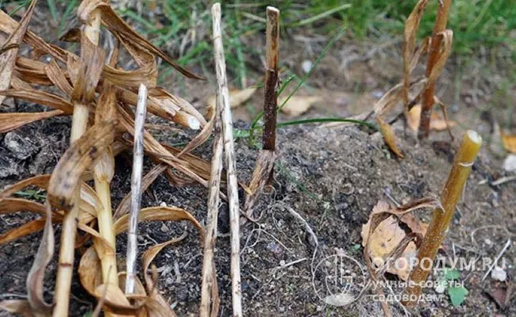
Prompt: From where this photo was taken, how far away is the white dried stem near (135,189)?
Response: About 580mm from the camera.

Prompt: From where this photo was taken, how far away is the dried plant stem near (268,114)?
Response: About 630mm from the camera.

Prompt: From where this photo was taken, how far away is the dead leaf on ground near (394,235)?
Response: About 705mm from the camera.

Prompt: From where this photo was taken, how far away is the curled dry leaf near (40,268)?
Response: About 517mm from the camera.

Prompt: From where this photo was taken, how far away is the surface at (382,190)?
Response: About 738mm from the camera.

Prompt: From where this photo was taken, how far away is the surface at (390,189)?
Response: About 747mm from the camera.

